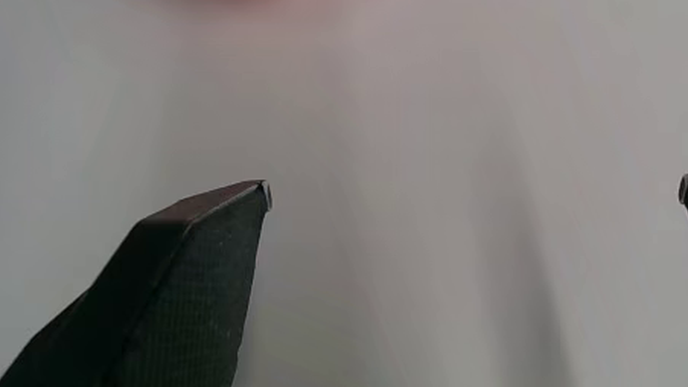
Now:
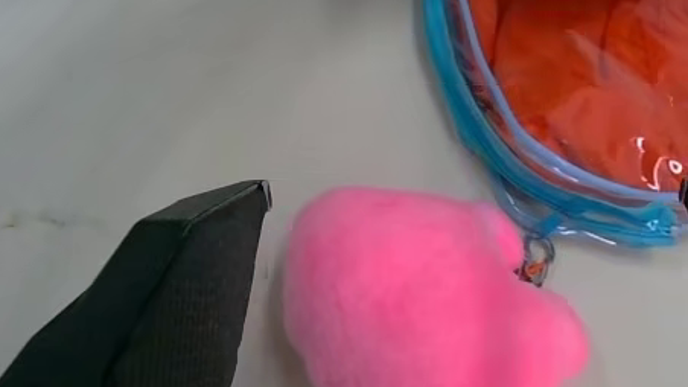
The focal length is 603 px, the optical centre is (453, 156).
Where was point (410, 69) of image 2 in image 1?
out of view
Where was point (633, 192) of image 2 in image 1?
out of view
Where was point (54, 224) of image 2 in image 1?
out of view
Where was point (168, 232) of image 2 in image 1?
on the gripper
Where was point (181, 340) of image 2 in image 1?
on the gripper
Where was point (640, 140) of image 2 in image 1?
out of view
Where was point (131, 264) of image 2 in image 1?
on the gripper
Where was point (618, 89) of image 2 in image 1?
out of view
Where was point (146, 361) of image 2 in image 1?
on the gripper
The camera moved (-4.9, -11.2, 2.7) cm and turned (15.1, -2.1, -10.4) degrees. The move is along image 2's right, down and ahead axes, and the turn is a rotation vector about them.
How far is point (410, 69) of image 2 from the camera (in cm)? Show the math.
Match in image 1: out of view, so can't triangulate
Depth by eye ≈ 28.7 cm
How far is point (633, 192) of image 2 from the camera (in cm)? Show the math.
Match in image 1: out of view, so can't triangulate
Depth by eye ≈ 23.5 cm
